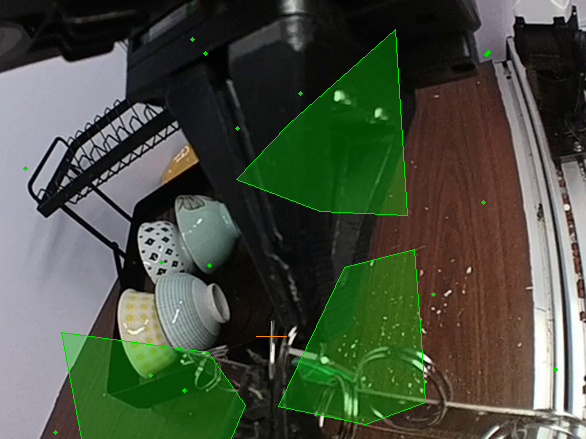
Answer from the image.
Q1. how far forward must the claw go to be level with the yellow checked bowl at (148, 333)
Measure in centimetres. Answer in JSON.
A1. {"result_cm": 23.8}

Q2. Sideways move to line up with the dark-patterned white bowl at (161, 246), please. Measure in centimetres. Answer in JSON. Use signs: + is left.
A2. {"left_cm": 15.2}

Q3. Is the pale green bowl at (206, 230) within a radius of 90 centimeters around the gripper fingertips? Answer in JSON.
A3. {"result": true}

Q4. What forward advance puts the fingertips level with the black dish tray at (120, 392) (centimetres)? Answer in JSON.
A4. {"result_cm": 19.0}

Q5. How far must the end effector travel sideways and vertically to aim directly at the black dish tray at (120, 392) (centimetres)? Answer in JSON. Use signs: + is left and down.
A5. {"left_cm": 18.2, "down_cm": 31.0}

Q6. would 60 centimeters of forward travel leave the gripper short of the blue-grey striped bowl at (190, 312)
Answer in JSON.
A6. {"result": false}

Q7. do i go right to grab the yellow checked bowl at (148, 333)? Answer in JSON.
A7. {"result": false}

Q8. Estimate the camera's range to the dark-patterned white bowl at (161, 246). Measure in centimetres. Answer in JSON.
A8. {"result_cm": 51.3}

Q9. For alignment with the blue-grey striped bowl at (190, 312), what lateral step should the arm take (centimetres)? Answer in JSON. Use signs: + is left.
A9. {"left_cm": 9.1}

